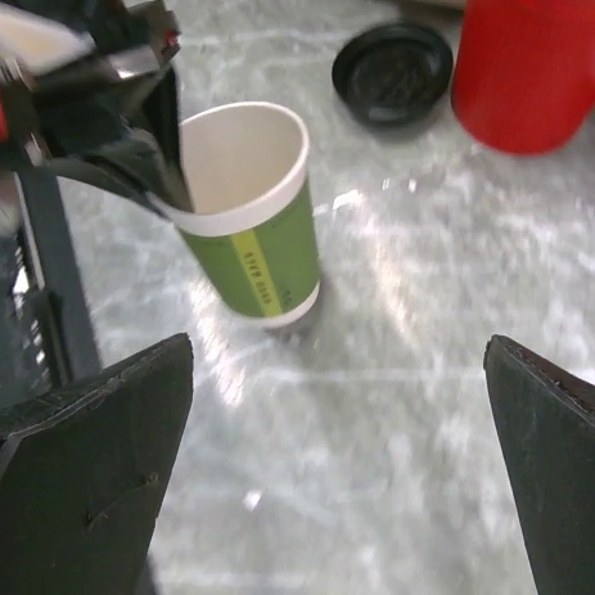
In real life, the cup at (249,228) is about 12.2 cm long.
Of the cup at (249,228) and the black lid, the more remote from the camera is the black lid.
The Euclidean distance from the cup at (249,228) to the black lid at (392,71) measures 22.3 cm.
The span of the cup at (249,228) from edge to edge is 7.0 cm.
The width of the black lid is 9.2 cm.
